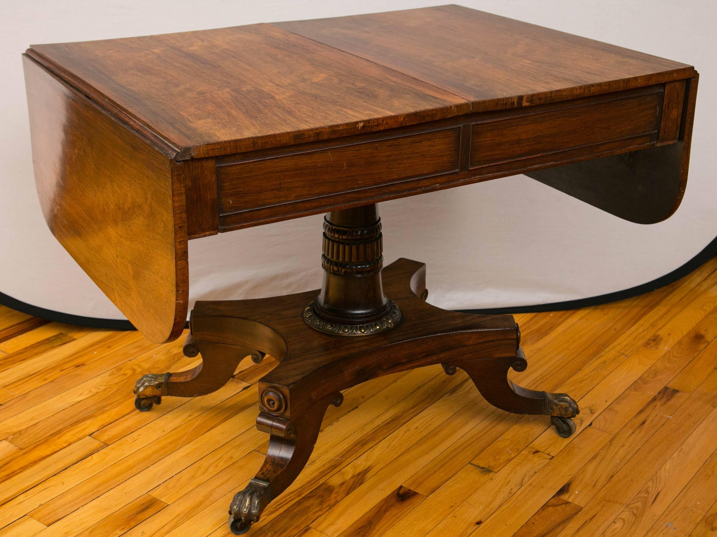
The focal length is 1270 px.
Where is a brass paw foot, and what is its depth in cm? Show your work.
Pixel: (248, 506)
Edge pixels: (232, 532), (264, 481)
Size in pixels = √((264 - 232)² + (532 - 481)²) = 60 px
Physical size ≈ 9.0 cm
Depth = focal length × physical size / size in pixels = 1270 × 9.0 / 60 = 190.5 cm
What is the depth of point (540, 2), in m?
2.52
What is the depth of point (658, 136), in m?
1.87
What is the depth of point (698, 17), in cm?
253.7
